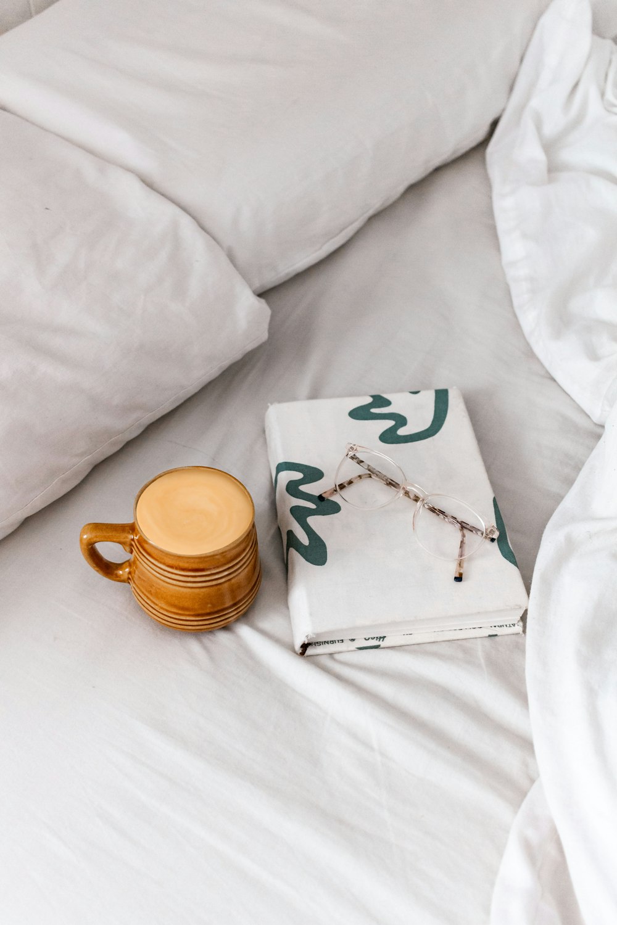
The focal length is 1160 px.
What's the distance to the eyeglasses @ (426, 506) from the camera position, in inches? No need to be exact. Depth: 34 inches.
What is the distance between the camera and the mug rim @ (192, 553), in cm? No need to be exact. About 75 centimeters from the camera.
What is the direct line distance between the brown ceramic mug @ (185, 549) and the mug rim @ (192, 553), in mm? It comes to 6 millimeters.
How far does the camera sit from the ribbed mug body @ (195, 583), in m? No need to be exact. Roughly 0.77 meters.
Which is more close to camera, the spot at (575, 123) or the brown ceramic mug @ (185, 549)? The brown ceramic mug @ (185, 549) is closer to the camera.
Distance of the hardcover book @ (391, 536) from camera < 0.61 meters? no
